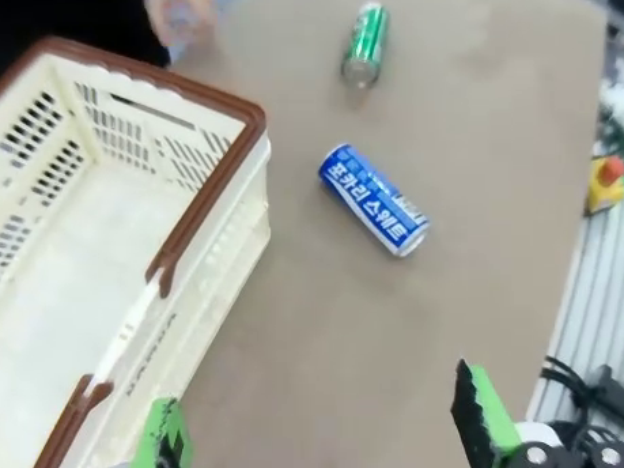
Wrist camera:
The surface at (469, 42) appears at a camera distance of 28.2 in.
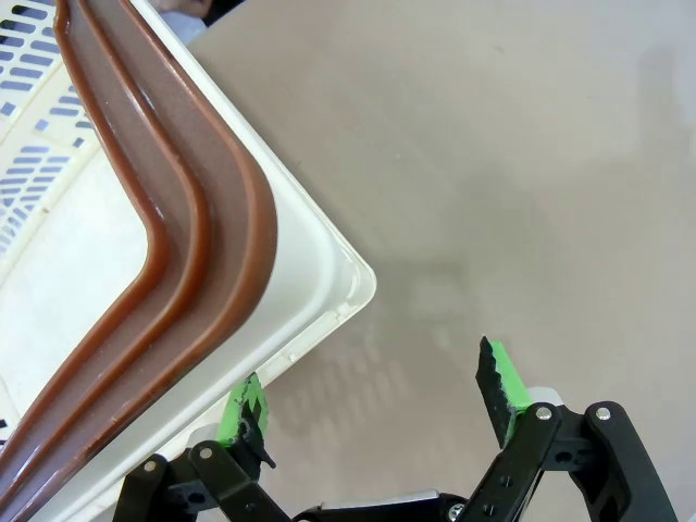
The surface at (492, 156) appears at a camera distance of 9.4 in.
